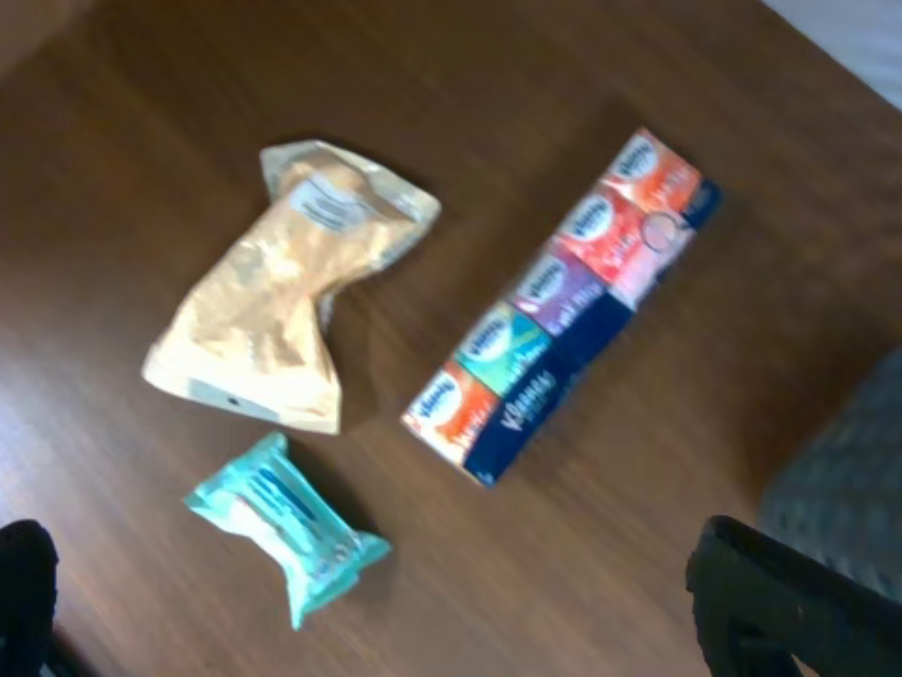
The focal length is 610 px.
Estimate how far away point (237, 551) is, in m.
0.434
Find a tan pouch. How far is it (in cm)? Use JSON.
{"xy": [237, 356], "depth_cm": 42.9}
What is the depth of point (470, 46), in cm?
50.4
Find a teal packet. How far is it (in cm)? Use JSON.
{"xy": [258, 501], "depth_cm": 40.1}
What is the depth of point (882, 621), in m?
0.062
